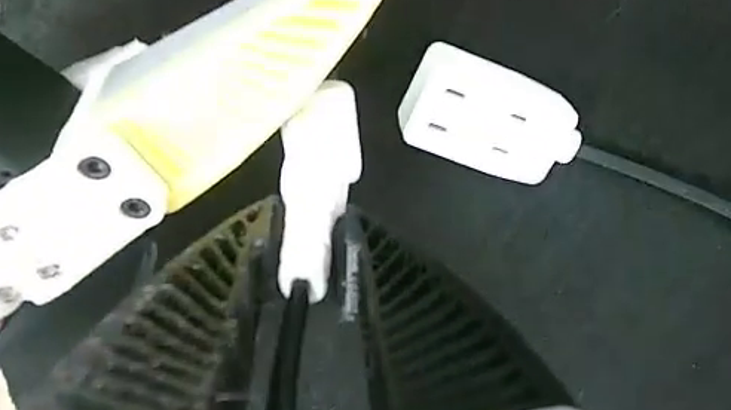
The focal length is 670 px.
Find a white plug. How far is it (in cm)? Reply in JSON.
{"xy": [323, 141], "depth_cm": 12.9}
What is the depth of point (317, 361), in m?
0.26
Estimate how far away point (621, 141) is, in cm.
22.0
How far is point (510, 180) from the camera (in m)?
0.23
